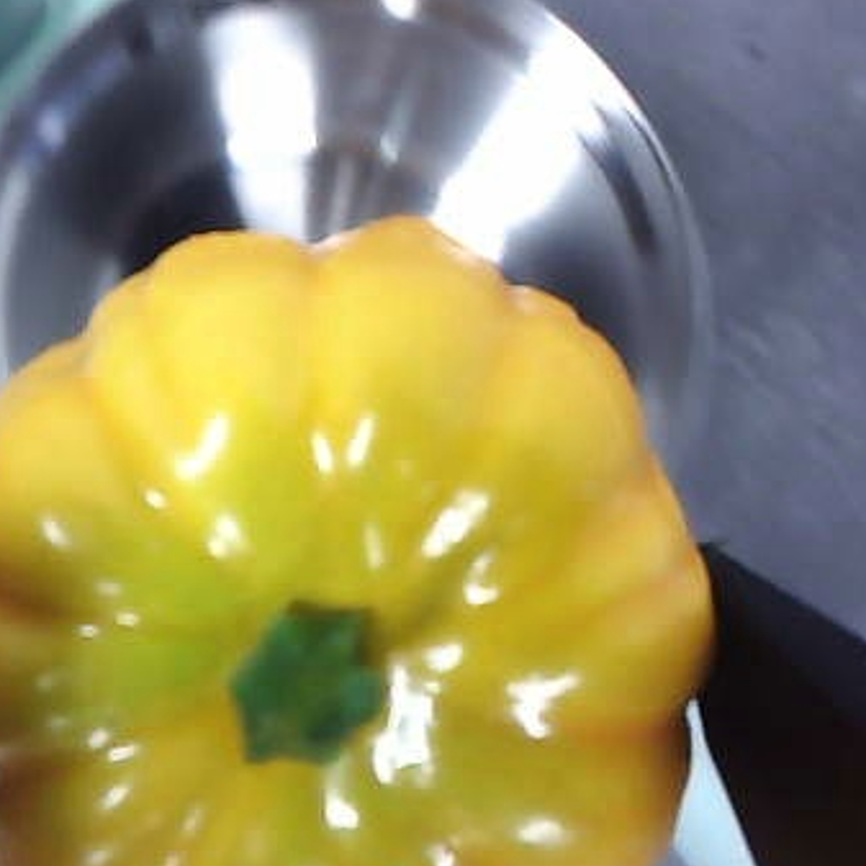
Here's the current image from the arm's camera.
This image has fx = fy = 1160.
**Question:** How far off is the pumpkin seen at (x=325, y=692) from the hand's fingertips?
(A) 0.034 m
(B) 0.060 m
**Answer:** (A)

